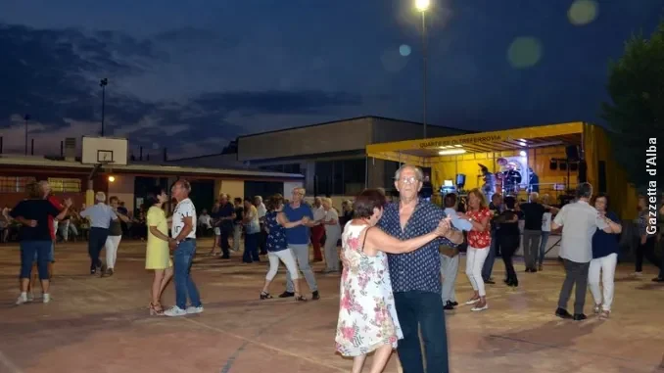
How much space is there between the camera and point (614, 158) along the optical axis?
22266 millimetres

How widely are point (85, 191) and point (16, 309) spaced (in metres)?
24.0

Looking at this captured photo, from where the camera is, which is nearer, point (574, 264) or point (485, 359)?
point (485, 359)

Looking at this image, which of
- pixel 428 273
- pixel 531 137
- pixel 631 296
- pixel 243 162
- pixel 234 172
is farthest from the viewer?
pixel 243 162

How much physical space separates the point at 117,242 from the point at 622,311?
9.37 metres

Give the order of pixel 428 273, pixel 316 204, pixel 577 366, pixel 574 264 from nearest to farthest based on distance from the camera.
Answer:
pixel 428 273, pixel 577 366, pixel 574 264, pixel 316 204

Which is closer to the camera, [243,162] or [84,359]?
[84,359]

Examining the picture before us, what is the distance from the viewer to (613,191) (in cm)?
2173

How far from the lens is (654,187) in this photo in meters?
15.5

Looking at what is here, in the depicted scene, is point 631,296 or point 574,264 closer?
point 574,264

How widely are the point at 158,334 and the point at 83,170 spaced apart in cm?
2591

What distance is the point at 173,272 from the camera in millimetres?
8516

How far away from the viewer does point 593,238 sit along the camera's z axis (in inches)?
335

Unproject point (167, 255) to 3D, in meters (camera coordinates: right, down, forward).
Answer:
(-2.20, 0.92, 8.58)

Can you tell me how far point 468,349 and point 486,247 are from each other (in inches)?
98.5

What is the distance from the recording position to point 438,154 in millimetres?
27953

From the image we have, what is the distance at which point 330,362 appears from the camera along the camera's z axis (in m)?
6.02

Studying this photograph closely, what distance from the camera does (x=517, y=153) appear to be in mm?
26234

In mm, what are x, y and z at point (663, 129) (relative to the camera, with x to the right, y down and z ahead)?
(12259, -2100, 23672)

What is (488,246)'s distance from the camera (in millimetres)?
8812

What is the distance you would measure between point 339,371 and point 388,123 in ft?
107

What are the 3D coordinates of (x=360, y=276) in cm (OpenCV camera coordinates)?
(21, 64, 455)

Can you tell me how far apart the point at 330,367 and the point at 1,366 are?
119 inches
